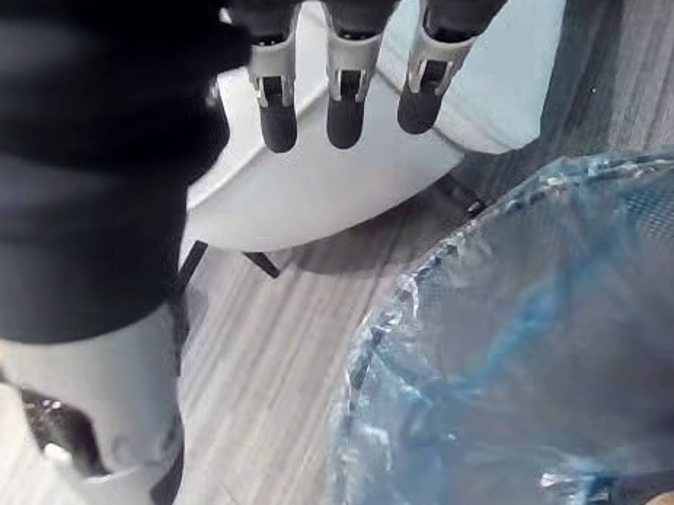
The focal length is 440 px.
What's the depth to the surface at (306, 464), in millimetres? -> About 688 millimetres.
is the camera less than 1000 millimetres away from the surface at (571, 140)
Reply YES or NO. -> YES
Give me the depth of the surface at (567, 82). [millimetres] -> Approximately 644 millimetres.
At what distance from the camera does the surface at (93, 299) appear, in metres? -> Around 0.06 metres.
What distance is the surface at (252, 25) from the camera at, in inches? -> Approximately 4 inches.
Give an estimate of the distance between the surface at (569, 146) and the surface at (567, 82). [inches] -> Best guess: 5 inches.
